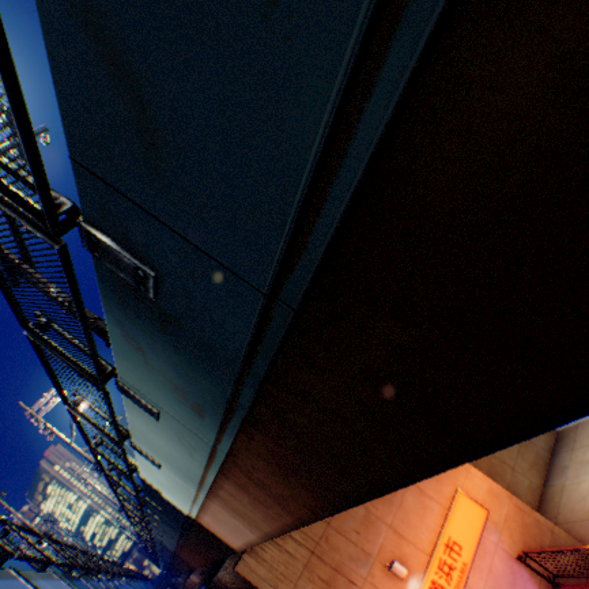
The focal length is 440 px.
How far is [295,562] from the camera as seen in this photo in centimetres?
1065

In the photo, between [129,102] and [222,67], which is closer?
[222,67]

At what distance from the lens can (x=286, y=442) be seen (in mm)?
3290

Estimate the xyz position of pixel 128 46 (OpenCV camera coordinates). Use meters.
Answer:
(-0.59, -0.86, 1.60)

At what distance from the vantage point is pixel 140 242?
8.03 feet

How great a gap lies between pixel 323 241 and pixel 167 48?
32.9 inches

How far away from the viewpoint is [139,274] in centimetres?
264

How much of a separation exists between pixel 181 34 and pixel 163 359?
2.53 meters

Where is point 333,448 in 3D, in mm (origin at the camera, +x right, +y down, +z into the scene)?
(264, 1051, 2885)

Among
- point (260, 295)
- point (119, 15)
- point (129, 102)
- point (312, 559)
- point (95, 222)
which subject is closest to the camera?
point (119, 15)

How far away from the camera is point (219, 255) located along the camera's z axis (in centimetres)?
210

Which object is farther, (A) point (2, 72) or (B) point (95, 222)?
(B) point (95, 222)

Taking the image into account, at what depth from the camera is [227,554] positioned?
9.76 meters

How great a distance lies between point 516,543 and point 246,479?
38.7 feet

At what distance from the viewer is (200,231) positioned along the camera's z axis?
207cm

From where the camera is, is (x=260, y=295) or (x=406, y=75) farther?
(x=260, y=295)

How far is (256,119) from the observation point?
4.89 feet

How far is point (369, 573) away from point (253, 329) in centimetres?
1136

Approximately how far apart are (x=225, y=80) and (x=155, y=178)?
0.69m

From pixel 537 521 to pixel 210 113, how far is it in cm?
1571

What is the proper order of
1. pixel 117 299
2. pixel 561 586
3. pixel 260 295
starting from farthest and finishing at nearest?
1. pixel 561 586
2. pixel 117 299
3. pixel 260 295

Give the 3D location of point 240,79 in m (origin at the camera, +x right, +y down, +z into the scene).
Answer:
(-0.17, -0.67, 1.43)

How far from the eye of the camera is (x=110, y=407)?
5.14 m
